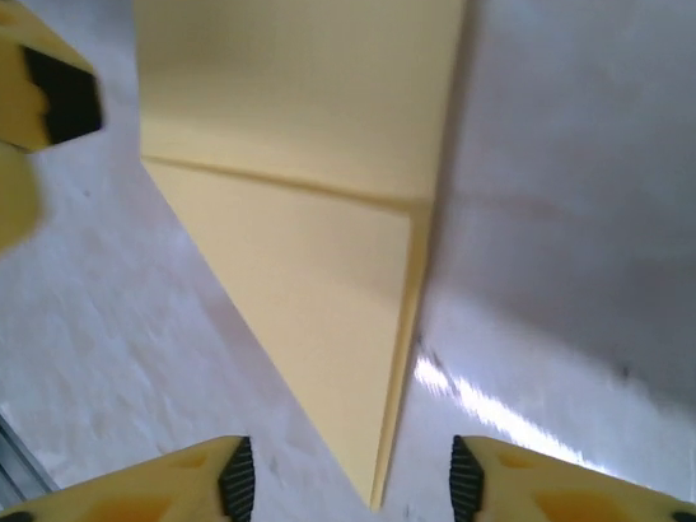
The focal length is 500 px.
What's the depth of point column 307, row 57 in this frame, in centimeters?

15.5

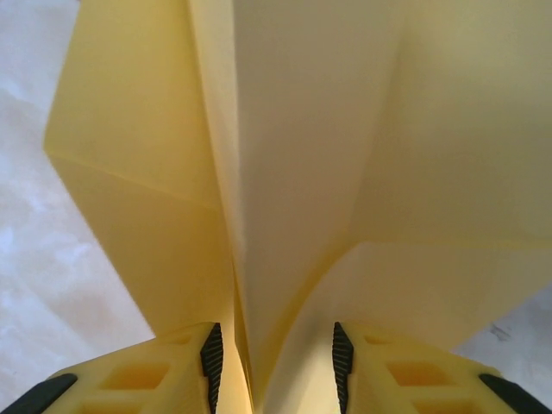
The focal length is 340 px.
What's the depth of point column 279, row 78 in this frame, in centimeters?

9.2

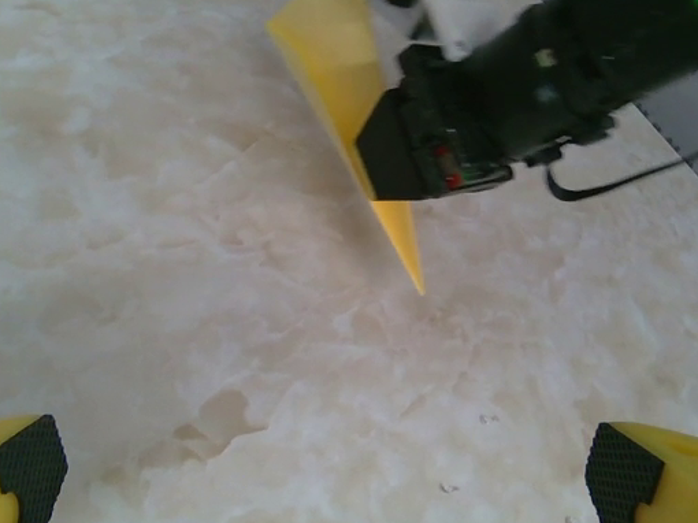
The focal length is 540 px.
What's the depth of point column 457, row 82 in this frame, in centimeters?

24.8

